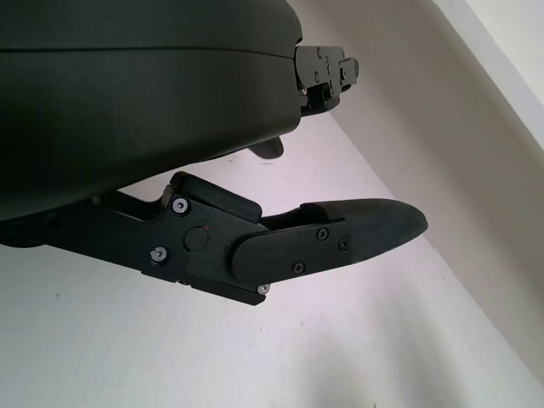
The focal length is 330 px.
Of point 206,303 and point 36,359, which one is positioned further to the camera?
point 206,303

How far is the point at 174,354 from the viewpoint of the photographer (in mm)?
156

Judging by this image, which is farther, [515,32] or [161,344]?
[515,32]

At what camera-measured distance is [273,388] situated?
0.189 m

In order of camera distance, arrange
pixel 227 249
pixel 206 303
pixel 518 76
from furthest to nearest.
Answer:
pixel 518 76 > pixel 206 303 > pixel 227 249

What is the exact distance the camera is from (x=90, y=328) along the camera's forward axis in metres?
0.138

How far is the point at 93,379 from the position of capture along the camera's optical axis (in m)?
0.130

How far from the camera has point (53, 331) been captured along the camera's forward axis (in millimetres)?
129

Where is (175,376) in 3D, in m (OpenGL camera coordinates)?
(-0.044, -0.080, -0.151)

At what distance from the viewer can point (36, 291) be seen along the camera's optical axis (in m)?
0.132

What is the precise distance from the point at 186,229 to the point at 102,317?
0.317ft

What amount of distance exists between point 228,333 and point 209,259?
123mm

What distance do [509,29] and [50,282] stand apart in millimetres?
474

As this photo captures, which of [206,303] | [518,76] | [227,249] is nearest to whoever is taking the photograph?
[227,249]

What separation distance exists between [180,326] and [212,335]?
20 mm

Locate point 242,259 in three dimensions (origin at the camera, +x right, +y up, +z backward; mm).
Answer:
(-7, -14, -80)

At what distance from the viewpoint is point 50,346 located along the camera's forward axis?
0.413ft

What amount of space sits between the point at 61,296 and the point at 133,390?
0.049 metres

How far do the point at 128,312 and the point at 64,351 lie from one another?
1.15 inches

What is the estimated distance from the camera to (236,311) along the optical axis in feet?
0.658

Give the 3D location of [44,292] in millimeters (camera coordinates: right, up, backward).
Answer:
(-91, -37, -133)

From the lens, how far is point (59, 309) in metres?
0.134

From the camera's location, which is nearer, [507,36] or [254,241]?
[254,241]
